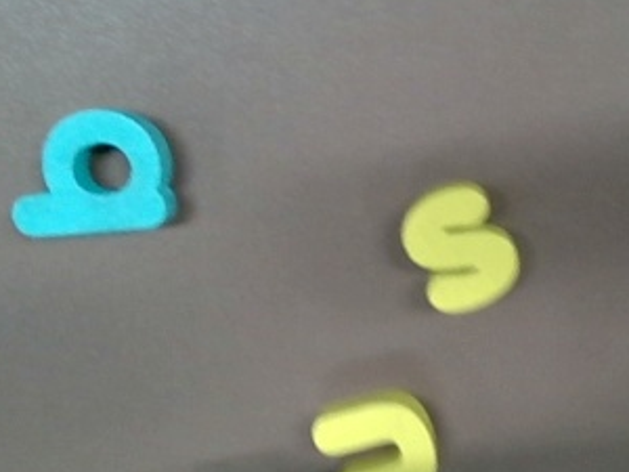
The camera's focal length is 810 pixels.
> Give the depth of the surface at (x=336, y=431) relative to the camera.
~17.4 centimeters
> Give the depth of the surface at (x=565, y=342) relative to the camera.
~16.9 centimeters
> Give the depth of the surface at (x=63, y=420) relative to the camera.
~19.1 centimeters
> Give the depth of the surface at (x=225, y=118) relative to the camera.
~17.1 centimeters
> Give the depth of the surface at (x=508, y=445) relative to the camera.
~17.5 centimeters
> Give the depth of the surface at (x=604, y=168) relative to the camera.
~16.0 centimeters
